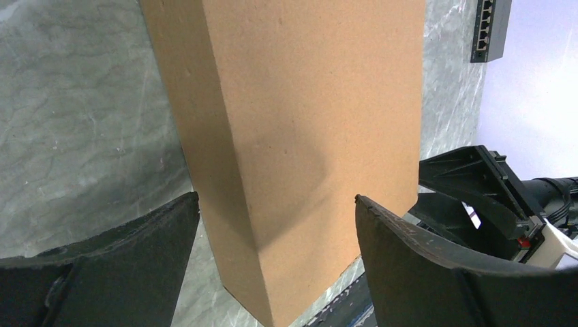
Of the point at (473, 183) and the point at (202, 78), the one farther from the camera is the point at (473, 183).
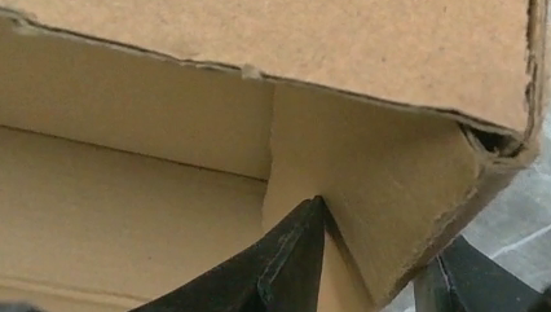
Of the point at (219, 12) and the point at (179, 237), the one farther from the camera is the point at (179, 237).
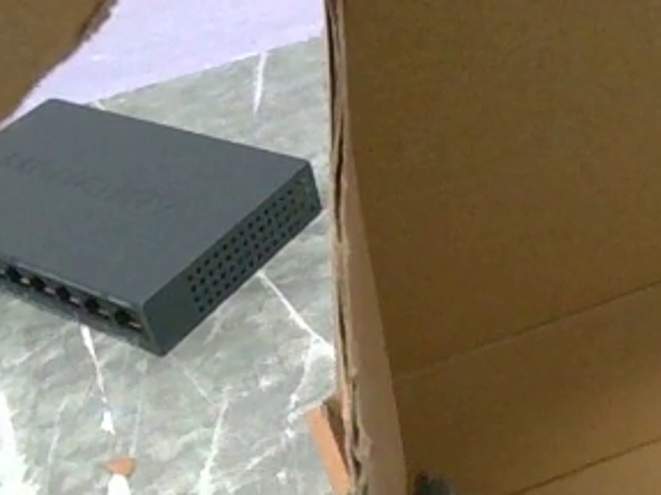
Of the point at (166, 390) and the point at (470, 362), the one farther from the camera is the point at (166, 390).
